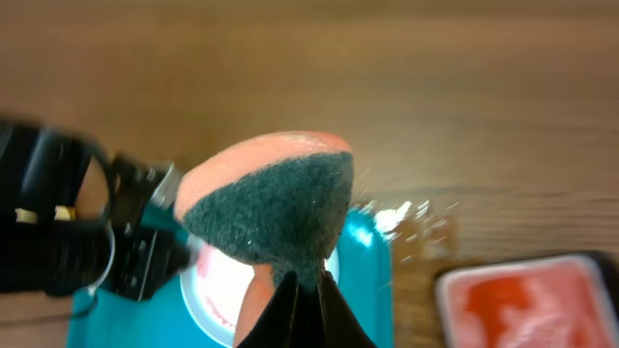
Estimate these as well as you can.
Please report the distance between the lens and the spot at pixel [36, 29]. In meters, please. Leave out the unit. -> 0.556
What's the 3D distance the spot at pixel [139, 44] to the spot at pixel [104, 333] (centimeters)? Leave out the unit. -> 43.9
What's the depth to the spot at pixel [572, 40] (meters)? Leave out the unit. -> 0.415
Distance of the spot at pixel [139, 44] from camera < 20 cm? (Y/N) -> N
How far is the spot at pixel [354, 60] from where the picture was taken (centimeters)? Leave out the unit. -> 45.4
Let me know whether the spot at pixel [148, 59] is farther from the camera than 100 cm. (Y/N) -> N
